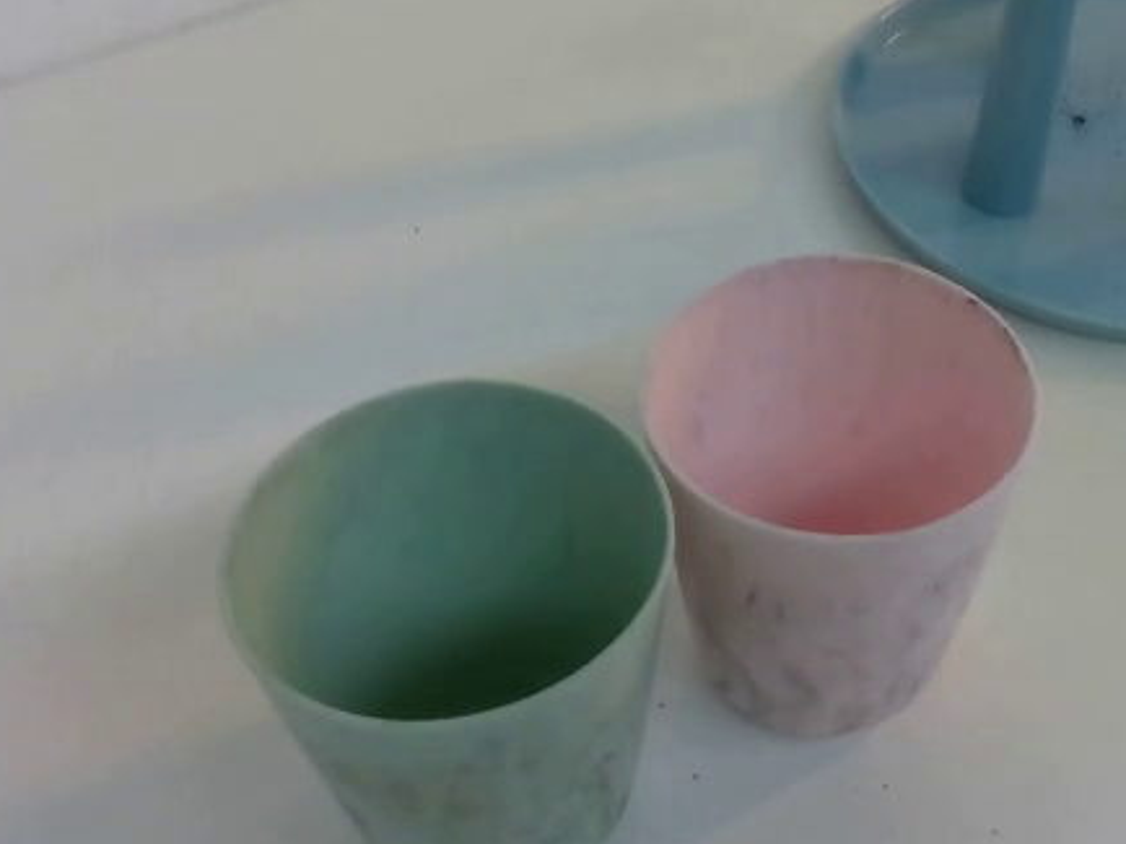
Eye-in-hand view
Query: Scanning the photo from top to bottom, which of the green cup @ (447, 577) or the pink cup @ (839, 401) would you reach last?
Result: the green cup
Query: On the horizontal interval spanning the centers of the green cup @ (447, 577) and the pink cup @ (839, 401), which end, right or left, is the pink cup @ (839, 401) at?
Result: right
